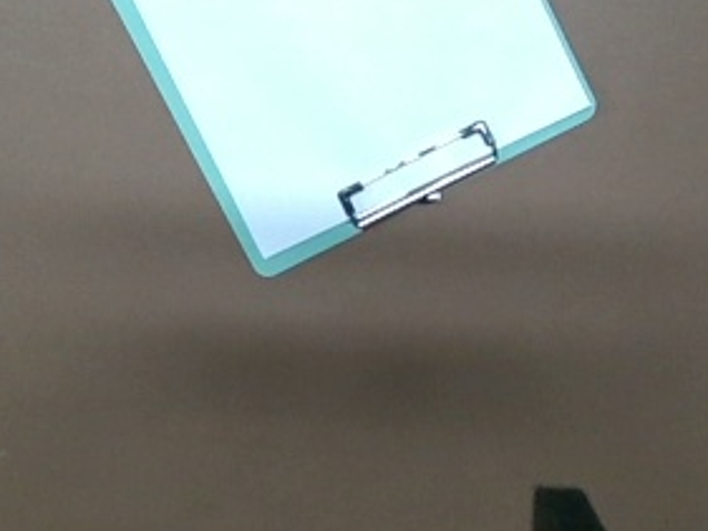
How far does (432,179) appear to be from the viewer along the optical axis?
1.840 ft

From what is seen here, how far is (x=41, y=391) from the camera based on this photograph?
59.9 centimetres

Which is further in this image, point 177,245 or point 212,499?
point 212,499

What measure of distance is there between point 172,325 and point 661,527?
1.050ft

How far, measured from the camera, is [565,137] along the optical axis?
561 millimetres

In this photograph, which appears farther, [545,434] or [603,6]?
[545,434]

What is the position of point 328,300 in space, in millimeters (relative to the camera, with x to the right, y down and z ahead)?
(-15, 20, 585)

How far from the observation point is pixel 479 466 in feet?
1.996

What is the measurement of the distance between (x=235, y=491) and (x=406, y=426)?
0.371 ft

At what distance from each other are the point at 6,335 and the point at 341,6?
28.3 centimetres

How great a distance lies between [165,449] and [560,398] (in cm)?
24.1

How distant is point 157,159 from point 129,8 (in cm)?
8.9

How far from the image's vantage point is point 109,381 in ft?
1.961

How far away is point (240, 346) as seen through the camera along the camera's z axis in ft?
1.942

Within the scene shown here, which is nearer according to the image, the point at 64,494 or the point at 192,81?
the point at 192,81

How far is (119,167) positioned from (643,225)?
0.308 meters

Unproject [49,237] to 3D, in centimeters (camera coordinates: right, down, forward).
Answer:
(-18.2, -1.7, 57.7)

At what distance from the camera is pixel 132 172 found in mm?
567

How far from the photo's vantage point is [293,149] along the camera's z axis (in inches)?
22.17

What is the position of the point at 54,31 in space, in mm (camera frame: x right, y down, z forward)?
(-174, -136, 548)

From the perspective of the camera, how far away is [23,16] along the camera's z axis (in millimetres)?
546
